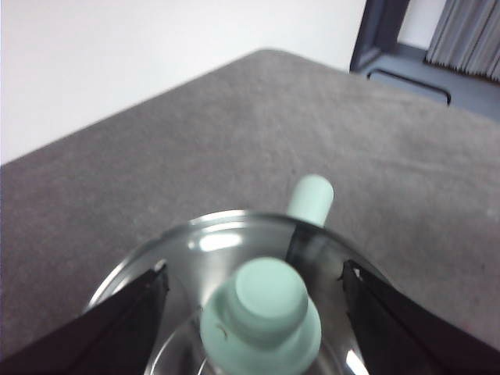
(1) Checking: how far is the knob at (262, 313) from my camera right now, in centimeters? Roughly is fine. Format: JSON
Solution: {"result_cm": 13}
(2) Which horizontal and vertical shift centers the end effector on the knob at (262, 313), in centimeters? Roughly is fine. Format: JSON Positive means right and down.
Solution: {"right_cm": 0, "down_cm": 2}
